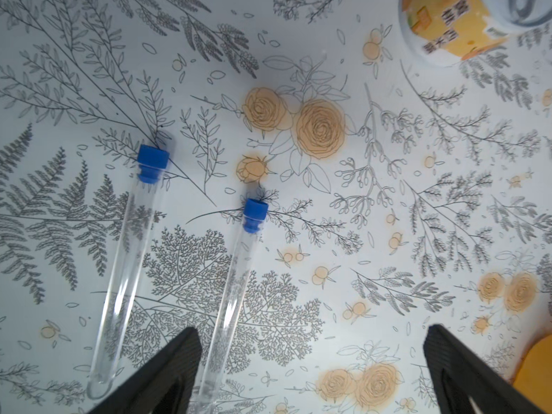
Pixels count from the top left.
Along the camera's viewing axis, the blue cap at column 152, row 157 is 139 mm out.
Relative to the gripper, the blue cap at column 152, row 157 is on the left.
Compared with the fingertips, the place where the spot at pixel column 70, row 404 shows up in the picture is lower.
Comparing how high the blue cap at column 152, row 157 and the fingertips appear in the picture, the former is higher.
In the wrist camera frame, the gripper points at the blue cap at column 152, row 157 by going up.
